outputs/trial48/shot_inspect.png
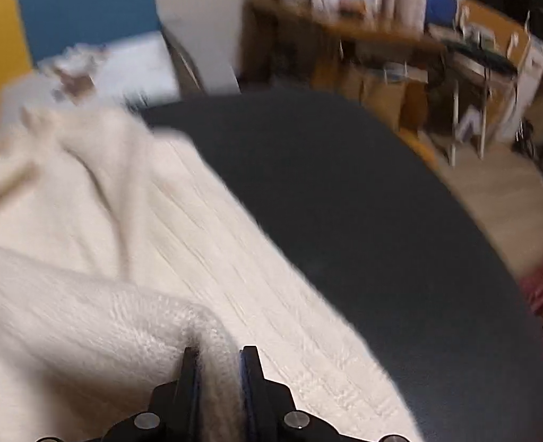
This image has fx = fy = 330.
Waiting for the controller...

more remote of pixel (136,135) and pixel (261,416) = pixel (136,135)
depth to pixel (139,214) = 0.20 meters
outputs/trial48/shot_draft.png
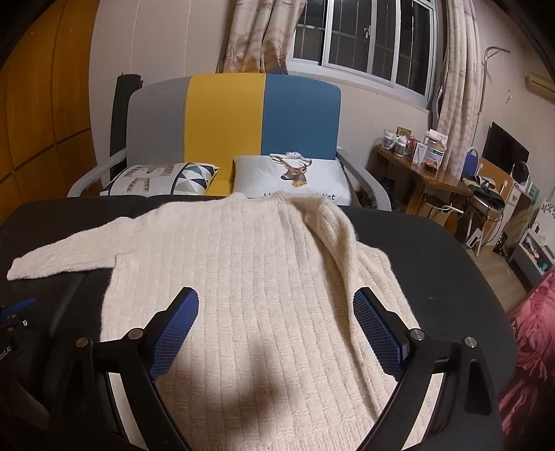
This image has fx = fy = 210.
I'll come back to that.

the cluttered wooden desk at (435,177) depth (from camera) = 0.86 meters
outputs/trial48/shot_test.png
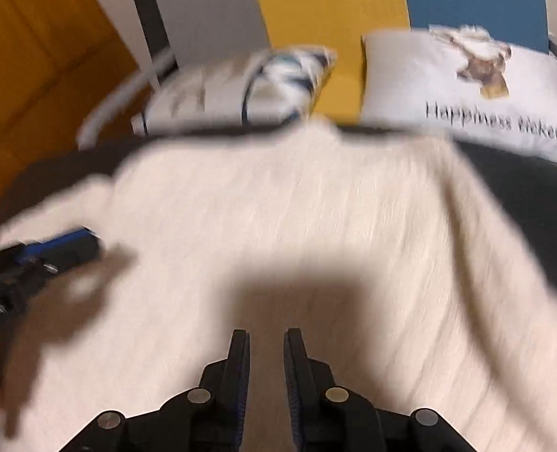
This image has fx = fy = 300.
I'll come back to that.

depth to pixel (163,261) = 0.18 meters
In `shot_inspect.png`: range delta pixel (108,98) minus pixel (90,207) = 0.38 meters
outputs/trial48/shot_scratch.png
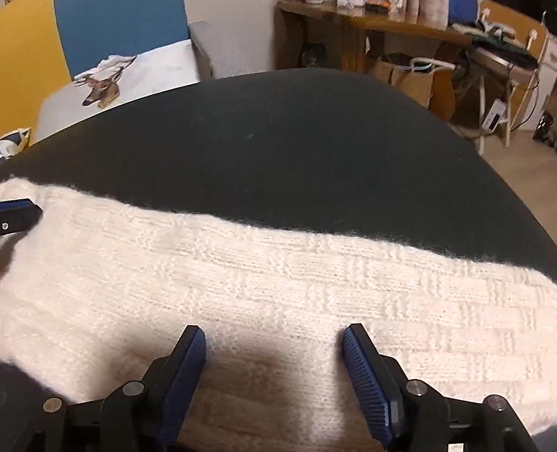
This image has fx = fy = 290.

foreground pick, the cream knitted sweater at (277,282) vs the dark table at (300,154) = the cream knitted sweater
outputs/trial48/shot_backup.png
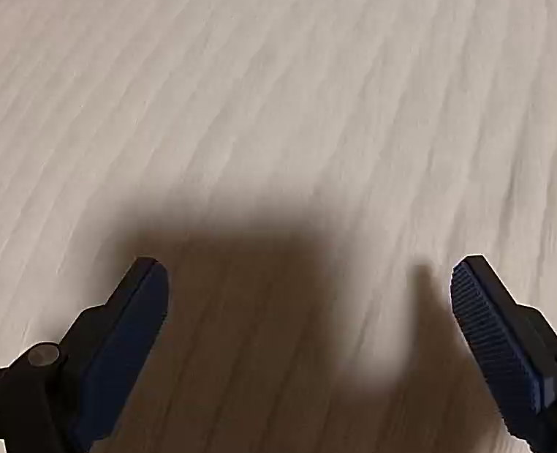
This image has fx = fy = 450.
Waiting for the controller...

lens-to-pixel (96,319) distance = 0.09 meters
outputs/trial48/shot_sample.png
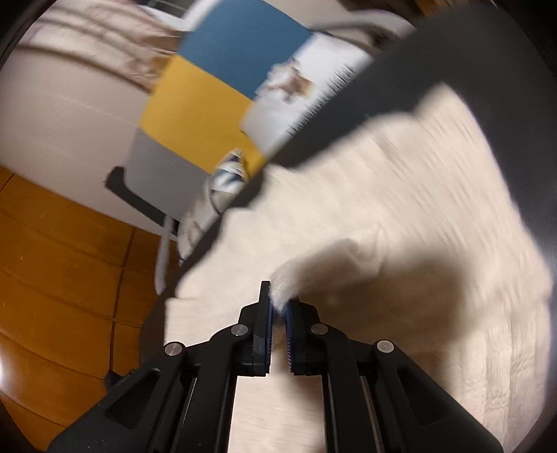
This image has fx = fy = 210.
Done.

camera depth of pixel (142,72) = 0.64 meters
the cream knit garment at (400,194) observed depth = 0.11 meters
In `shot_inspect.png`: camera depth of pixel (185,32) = 0.66 meters
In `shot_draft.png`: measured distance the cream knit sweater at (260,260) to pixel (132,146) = 1.06 meters
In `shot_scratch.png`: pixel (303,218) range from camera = 0.17 meters
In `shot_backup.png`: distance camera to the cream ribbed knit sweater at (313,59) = 0.19 meters
